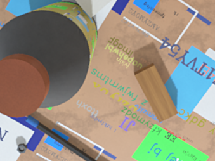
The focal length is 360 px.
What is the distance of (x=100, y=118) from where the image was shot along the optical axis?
1.315 ft

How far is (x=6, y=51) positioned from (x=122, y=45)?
0.616 feet

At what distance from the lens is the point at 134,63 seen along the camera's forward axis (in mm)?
384

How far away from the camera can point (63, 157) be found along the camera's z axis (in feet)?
1.358

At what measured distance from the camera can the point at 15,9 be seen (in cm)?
37.2

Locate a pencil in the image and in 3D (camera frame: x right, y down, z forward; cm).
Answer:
[75, 150], at (-3.5, 7.7, 40.3)

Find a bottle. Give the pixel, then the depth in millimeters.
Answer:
(51,46), 210 millimeters

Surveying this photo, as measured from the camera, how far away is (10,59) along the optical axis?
0.177m

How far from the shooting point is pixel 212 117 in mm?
398

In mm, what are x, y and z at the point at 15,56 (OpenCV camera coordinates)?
(-46, -12, 183)

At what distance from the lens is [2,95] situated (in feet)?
0.595

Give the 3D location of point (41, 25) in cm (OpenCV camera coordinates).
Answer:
(-4.0, -3.3, 22.1)

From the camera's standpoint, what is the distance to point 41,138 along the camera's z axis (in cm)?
40.8
